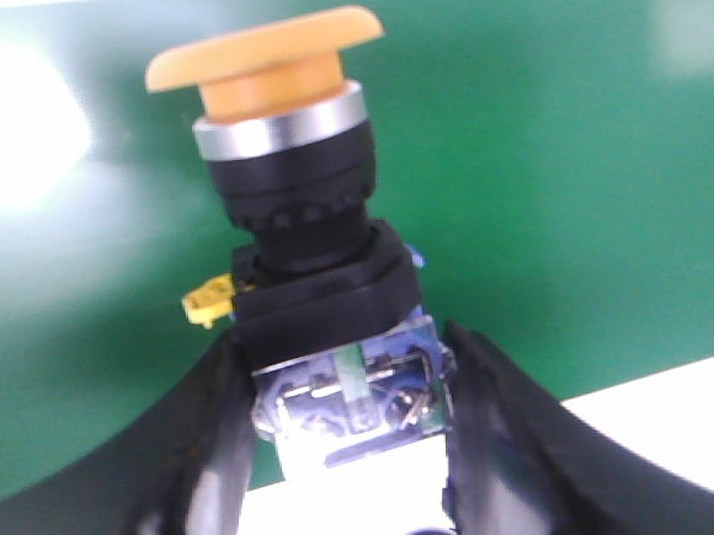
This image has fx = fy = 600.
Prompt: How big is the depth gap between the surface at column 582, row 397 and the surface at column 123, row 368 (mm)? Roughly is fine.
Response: ~54 mm

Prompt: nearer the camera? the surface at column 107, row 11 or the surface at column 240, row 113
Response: the surface at column 240, row 113

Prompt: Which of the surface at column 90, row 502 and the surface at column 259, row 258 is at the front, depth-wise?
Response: the surface at column 90, row 502

